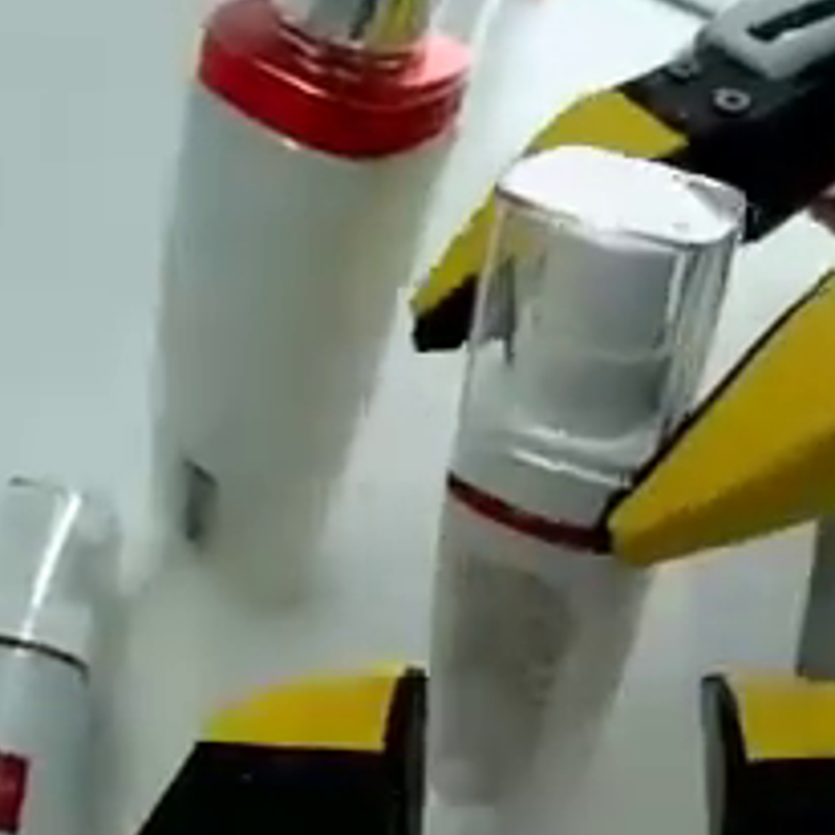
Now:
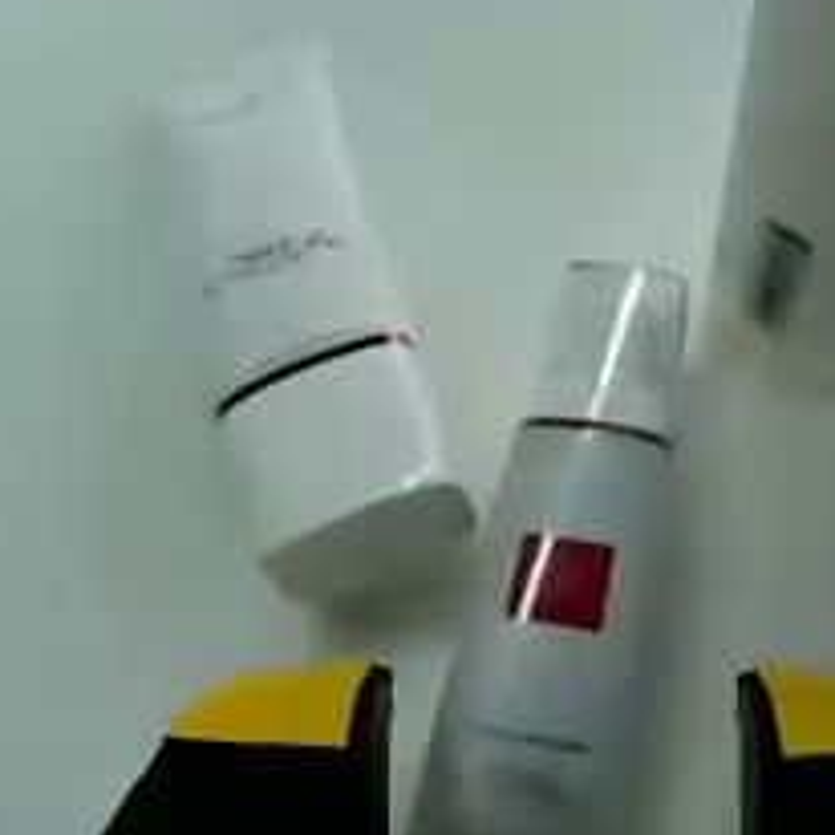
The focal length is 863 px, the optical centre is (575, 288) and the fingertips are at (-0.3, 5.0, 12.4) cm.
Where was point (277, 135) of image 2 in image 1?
out of view
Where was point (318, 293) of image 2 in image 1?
out of view
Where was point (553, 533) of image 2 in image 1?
out of view
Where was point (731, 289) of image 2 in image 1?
[165, 514]
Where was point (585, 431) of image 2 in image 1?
[14, 648]
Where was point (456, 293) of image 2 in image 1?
out of view
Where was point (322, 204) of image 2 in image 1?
out of view
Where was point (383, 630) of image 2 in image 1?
out of view
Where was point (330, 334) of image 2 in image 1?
out of view
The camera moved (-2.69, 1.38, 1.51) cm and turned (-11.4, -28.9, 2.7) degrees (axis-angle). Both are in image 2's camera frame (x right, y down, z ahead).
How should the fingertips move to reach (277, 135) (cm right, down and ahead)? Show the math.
In image 1: out of view, so can't triangulate
Estimated depth ~ 21.8 cm
Right of the camera ~ -7.9 cm
Down from the camera ~ -4.1 cm
From the fingertips = (right, down, depth) - fingertips = (-7.9, -4.1, 21.8) - (-0.3, 5.0, 12.4) = (-7.6, -9.1, 9.4) cm
Would the fingertips close on that exact spot? no
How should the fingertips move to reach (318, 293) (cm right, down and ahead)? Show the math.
In image 1: out of view, so can't triangulate
Estimated depth ~ 16.3 cm
Right of the camera = (x - centre x) * depth / focal length = (318 - 575) * 16.3 / 863 = -4.9 cm
Down from the camera = (y - centre y) * depth / focal length = (293 - 288) * 16.3 / 863 = 0.1 cm
From the fingertips = (right, down, depth) - fingertips = (-4.9, 0.1, 16.3) - (-0.3, 5.0, 12.4) = (-4.6, -4.9, 3.9) cm
Would the fingertips close on that exact spot? no
